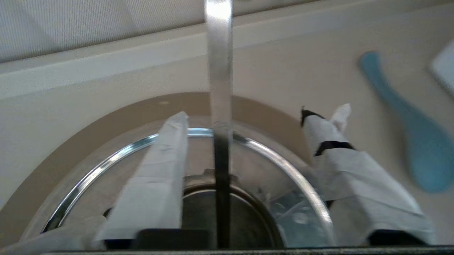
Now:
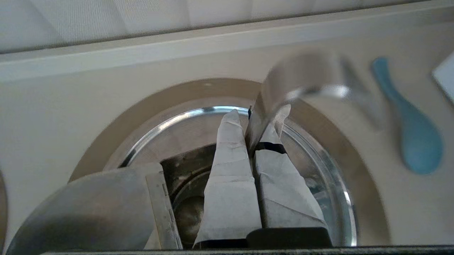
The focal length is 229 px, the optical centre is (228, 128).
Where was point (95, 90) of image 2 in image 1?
[20, 122]
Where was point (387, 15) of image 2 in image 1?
[371, 1]
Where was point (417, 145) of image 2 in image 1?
[425, 155]
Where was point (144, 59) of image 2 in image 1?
[84, 77]
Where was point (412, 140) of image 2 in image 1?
[417, 149]
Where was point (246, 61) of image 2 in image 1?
[211, 69]
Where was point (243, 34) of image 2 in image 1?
[204, 37]
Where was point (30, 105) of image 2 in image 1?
out of view
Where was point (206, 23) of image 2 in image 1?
[158, 26]
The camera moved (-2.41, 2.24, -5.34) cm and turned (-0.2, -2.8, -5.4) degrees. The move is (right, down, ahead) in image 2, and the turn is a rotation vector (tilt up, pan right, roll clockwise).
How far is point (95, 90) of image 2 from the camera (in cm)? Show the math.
Match in image 1: (20, 122)
Lens distortion: small
With the camera's turn undone = (20, 122) rotated by (0.2, 2.8, 5.4) degrees = (41, 103)
Disparity in x = 41 - 95 = -54 px
Pixels from centre = 41 - 228 = -187 px
Depth = (focal length × move right - pixels from centre × move ahead) / disparity = (229 × (-2.41) - (-187) × (-5.34)) / (-54) = (-551.89 - 998.58) / (-54) = -1550.47 / (-54) = 28.7 cm
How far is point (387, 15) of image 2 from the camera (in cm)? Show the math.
Match in image 1: (371, 1)
Lens distortion: small
With the camera's turn undone = (371, 1) rotated by (0.2, 2.8, 5.4) degrees = (399, 11)
Disparity in x = 399 - 387 = 12 px
Pixels from centre = 399 - 228 = 171 px
Depth = (focal length × move right - pixels from centre × move ahead) / disparity = (229 × (-2.41) - 171 × (-5.34)) / 12 = (-551.89 - (-913.14)) / 12 = 361.25 / 12 = 30.1 cm
